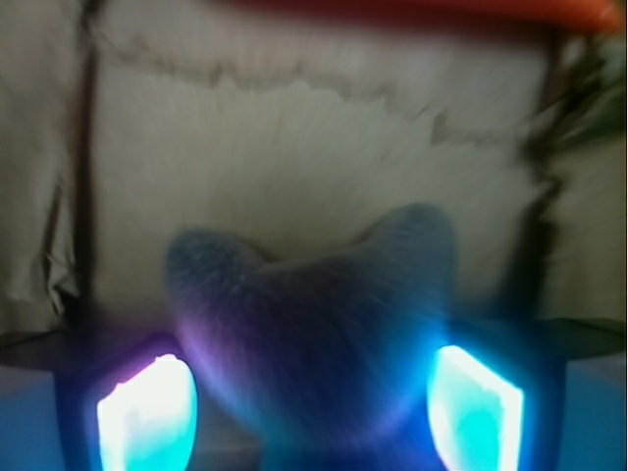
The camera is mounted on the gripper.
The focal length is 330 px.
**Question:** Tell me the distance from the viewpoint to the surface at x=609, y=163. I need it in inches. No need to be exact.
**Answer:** 3 in

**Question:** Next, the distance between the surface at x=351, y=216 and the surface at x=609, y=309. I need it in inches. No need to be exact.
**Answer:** 3 in

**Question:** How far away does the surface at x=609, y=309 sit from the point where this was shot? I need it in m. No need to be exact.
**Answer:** 0.09 m

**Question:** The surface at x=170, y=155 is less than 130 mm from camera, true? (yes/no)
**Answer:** Yes

